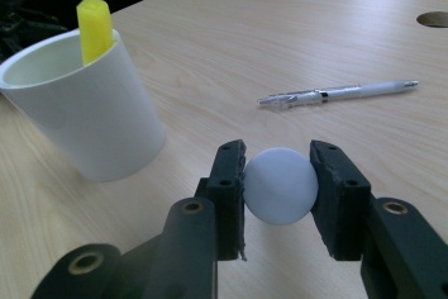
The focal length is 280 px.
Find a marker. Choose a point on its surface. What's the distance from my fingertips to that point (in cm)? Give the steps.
Where the fingertips would meet: at (274, 162), depth ≈ 11.2 cm
Marker: at (95, 33), depth ≈ 17.6 cm
Forward = object depth − fingertip depth = 17.6 − 11.2 = 6.4 cm
Right of the fingertips ≈ -11.0 cm
Down from the fingertips ≈ -8.0 cm
Distance = √(forward² + right² + down²) = √(6.4² + (-11.0)² + (-8.0)²) = 15.0 cm
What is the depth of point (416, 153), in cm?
20.3
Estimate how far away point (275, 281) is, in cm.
15.6
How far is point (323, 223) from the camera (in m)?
0.087
